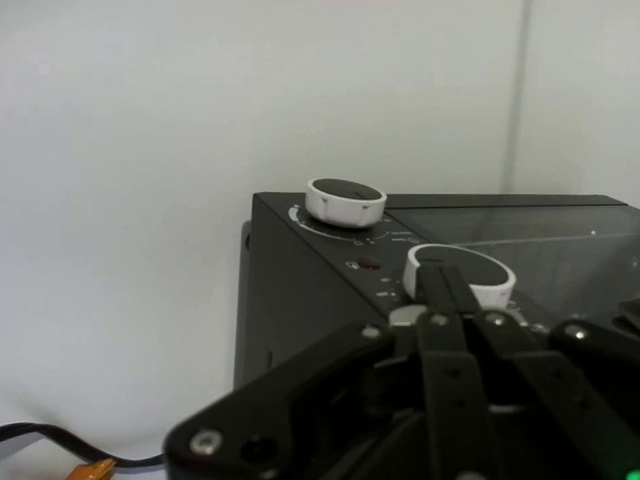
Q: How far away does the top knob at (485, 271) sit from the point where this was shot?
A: The top knob at (485, 271) sits about 7.0 inches away.
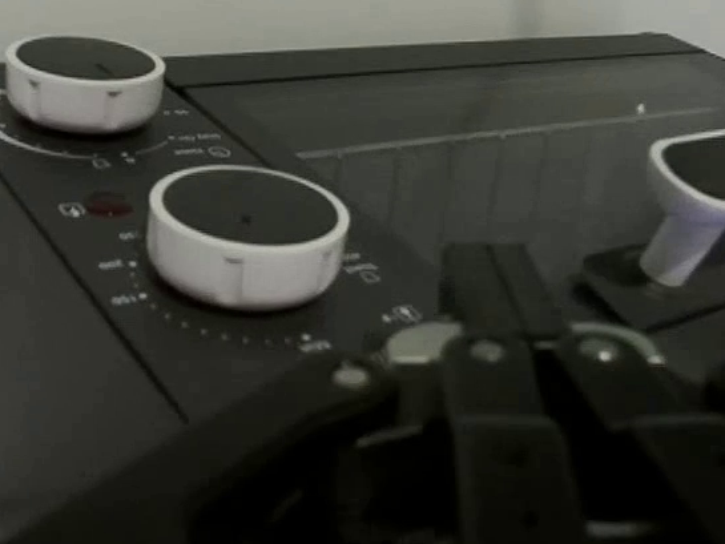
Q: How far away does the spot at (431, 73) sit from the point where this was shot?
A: The spot at (431, 73) sits about 14.1 inches away.
